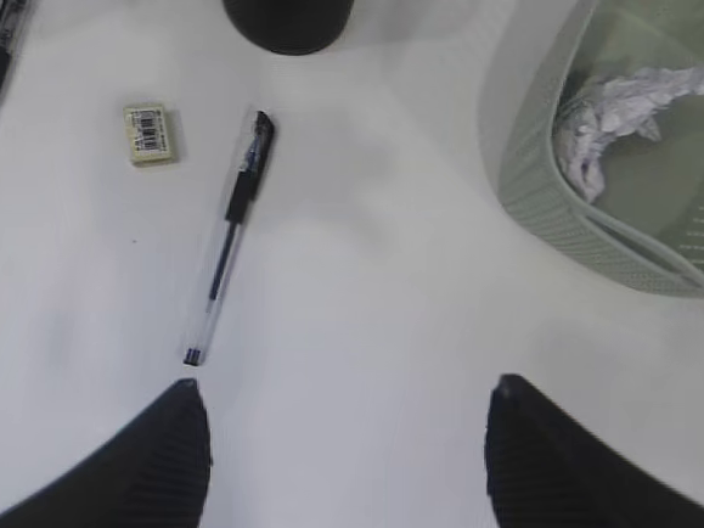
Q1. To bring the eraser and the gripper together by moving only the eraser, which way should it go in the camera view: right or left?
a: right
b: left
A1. a: right

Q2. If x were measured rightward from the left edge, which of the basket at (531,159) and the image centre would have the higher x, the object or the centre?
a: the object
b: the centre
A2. a: the object

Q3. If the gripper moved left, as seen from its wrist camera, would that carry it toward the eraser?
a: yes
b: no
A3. a: yes

